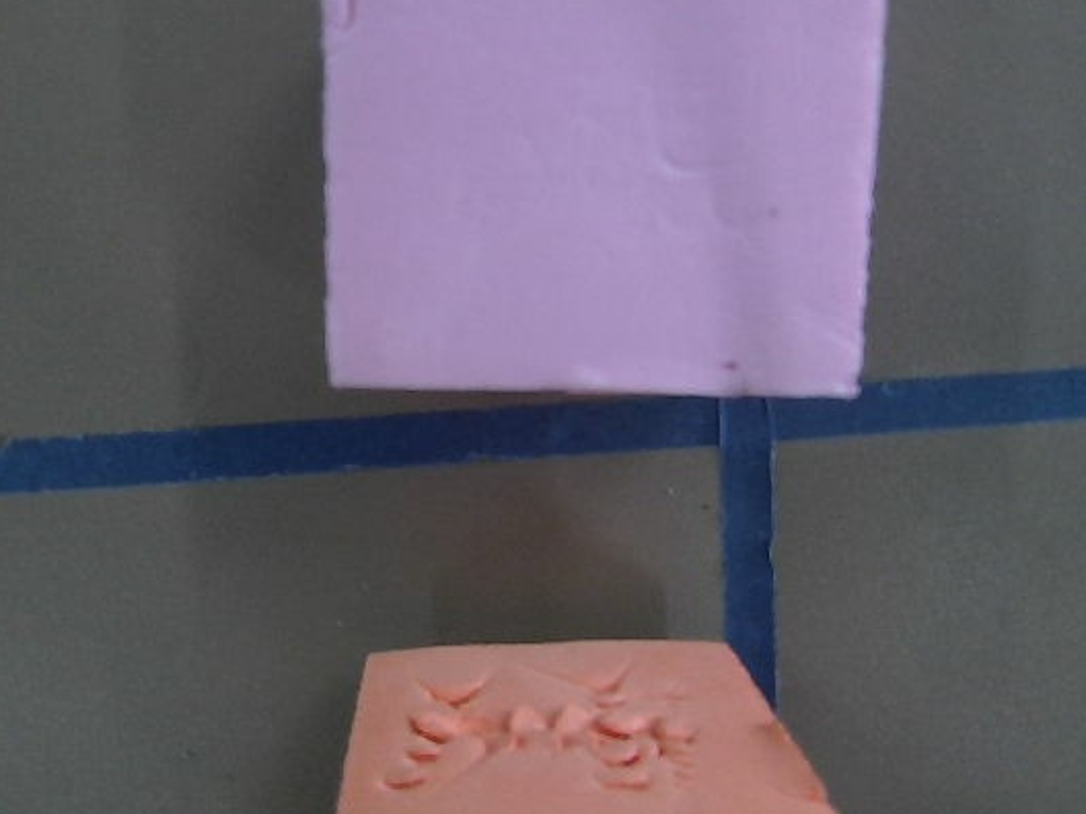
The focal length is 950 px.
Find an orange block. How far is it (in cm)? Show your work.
Pixel: (583, 765)
Opposite edges: (346, 757), (805, 757)
Apparent size = 805 - 346 = 459 px
True size ≈ 6.0 cm
Depth = focal length × true size / apparent size = 950 × 6.0 / 459 = 12.4 cm
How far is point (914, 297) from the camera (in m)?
0.171
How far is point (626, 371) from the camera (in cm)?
11.1
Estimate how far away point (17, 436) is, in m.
0.169
